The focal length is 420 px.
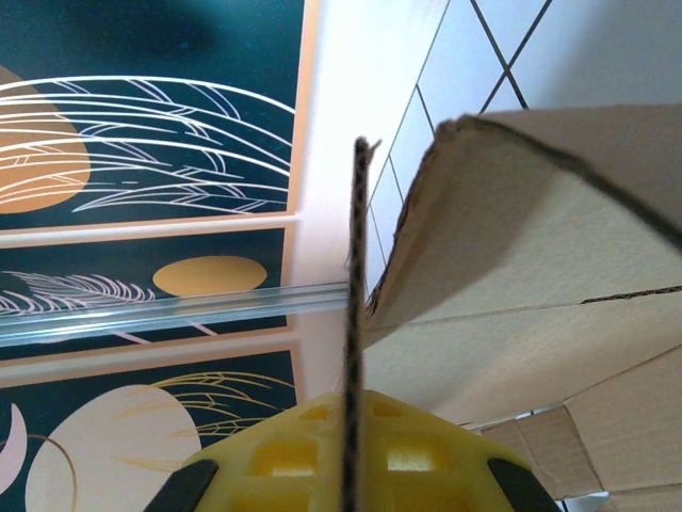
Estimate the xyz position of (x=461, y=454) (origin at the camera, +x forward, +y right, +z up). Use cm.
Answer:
(6.4, 1.9, -3.0)

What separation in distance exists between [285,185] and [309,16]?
0.696 feet

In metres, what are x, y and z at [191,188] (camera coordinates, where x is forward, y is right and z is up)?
(0.475, -0.169, 0.082)

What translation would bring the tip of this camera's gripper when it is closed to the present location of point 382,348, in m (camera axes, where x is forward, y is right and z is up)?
(0.017, 0.009, 0.011)

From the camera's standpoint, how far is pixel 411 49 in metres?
0.35

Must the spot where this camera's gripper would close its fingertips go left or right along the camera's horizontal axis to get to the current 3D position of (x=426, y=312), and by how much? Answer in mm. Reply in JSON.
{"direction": "right", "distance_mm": 17}

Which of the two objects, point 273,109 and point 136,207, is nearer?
point 273,109

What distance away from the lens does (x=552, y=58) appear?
224 mm

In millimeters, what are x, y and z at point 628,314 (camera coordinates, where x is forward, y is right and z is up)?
(118, 81, -15)

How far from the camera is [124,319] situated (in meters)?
0.73

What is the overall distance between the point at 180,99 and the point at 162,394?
0.53 meters

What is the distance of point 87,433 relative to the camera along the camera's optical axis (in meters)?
0.67

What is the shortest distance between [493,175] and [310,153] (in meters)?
0.41

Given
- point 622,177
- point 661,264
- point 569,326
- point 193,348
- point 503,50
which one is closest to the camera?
point 622,177

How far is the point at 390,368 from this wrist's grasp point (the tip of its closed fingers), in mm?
35

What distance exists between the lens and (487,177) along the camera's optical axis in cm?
6.2

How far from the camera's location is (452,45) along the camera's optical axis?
32.1 cm

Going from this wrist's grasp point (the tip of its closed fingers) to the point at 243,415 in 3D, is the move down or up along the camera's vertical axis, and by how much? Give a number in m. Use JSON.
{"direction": "down", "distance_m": 0.229}

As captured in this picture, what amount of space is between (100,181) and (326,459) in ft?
1.52

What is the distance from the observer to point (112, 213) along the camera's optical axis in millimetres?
490

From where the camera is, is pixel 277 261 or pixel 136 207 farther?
pixel 277 261

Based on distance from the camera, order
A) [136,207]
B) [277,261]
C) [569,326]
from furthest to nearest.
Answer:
[277,261] > [136,207] > [569,326]

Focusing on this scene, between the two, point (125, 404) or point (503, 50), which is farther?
point (125, 404)

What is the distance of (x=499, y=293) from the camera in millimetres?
94

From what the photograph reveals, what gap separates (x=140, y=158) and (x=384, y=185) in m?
0.27

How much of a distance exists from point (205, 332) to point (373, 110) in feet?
1.73

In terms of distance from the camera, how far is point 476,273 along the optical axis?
0.08 meters
